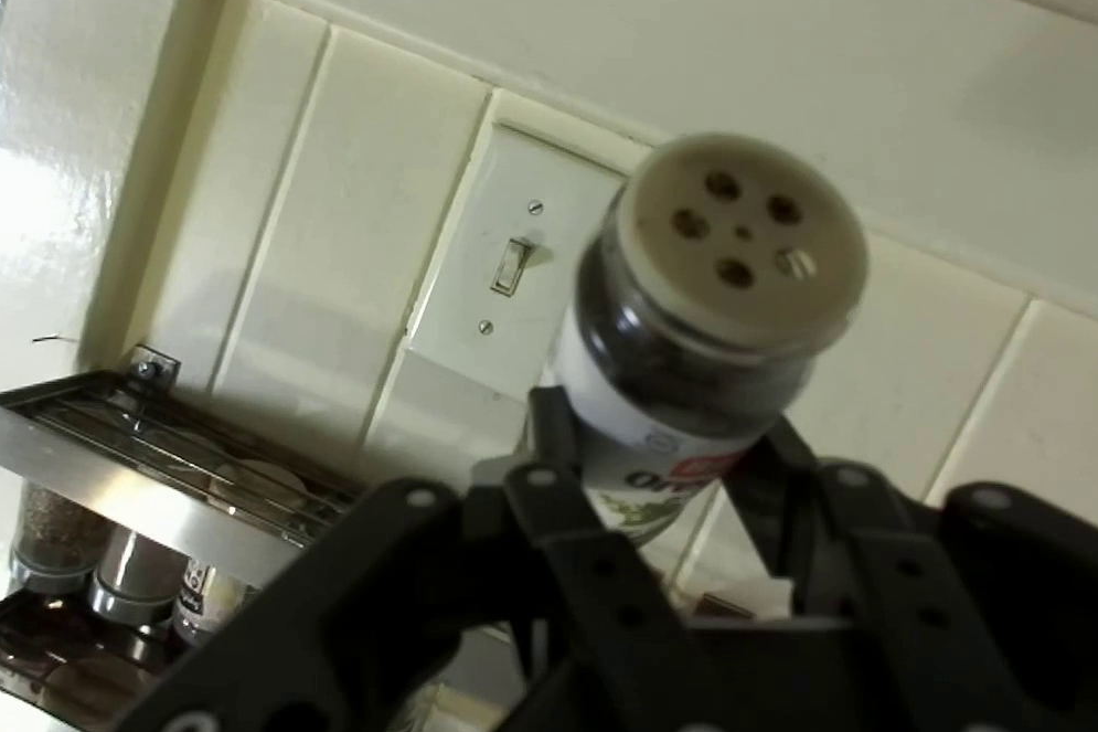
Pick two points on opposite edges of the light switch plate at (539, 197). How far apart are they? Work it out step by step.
True span ≈ 10.7 cm
Opposite edges: (463, 375), (558, 149)
Apparent span = √((558 - 463)² + (375 - 149)²) = 245 px
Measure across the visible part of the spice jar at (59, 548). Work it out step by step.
True span ≈ 3.7 cm
Opposite edges: (17, 530), (95, 564)
Apparent span = √((95 - 17)² + (564 - 530)²) = 85 px
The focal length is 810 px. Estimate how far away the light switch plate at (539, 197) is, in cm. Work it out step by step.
Depth = focal length · true span / apparent span = 810 · 10.7 / 245 = 35.4 cm
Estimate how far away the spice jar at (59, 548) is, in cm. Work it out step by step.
Depth = focal length · true span / apparent span = 810 · 3.7 / 85 = 35.3 cm
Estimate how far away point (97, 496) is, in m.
0.317
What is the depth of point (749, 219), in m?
0.121
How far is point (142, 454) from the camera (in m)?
0.337
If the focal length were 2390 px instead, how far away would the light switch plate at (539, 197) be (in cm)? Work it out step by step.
Depth = focal length · true span / apparent span = 2390 · 10.7 / 245 = 104.4 cm
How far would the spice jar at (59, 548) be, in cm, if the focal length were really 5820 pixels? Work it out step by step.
Depth = focal length · true span / apparent span = 5820 · 3.7 / 85 = 253.3 cm
